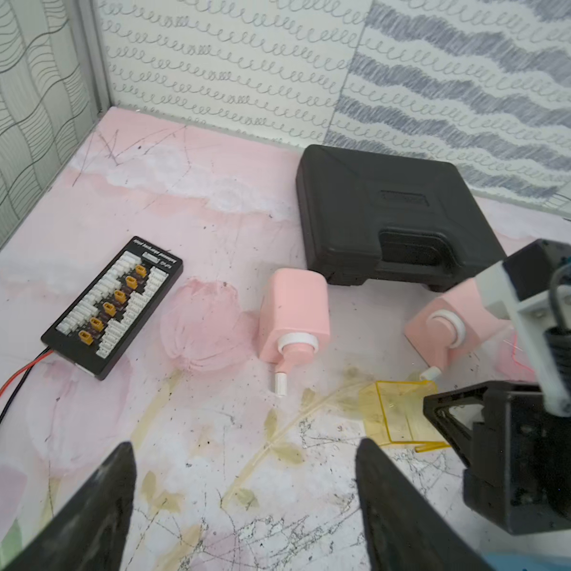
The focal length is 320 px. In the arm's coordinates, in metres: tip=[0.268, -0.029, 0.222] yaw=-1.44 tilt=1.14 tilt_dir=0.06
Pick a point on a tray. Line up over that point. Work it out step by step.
Tray: at (396, 412)
Spot straight below the gripper: (211, 513)
Offset right in the image ≈ 0.181 m
Offset up in the image ≈ 0.078 m
Image right, in the arm's axes = (cos(yaw), sin(yaw)) = (cos(-1.44), sin(-1.44)) = (0.130, -0.991)
Image up, in the arm's axes = (-sin(yaw), cos(yaw)) = (0.991, 0.130)
Move = offset right × image right + offset up × image up = 0.181 × (0.130, -0.991) + 0.078 × (0.991, 0.130) = (0.101, -0.169) m
Target = tip + move = (0.268, -0.029) + (0.101, -0.169) = (0.369, -0.198) m
Distance to move = √(0.101² + (-0.169)²) = 0.197 m
Lined up before the move (within 0.02 m)? 0.197 ≥ 0.02, so no
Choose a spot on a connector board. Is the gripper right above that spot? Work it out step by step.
Connector board: at (116, 307)
Spot straight below the gripper: (211, 513)
Offset right in the image ≈ -0.106 m
Offset up in the image ≈ 0.159 m
Image right, in the arm's axes = (cos(yaw), sin(yaw)) = (cos(-1.44), sin(-1.44)) = (0.130, -0.991)
Image up, in the arm's axes = (-sin(yaw), cos(yaw)) = (0.991, 0.130)
Move = offset right × image right + offset up × image up = -0.106 × (0.130, -0.991) + 0.159 × (0.991, 0.130) = (0.144, 0.126) m
Target = tip + move = (0.268, -0.029) + (0.144, 0.126) = (0.412, 0.097) m
Distance to move = √(0.144² + 0.126²) = 0.191 m
Lined up (within 0.02 m)? 0.191 ≥ 0.02, so no
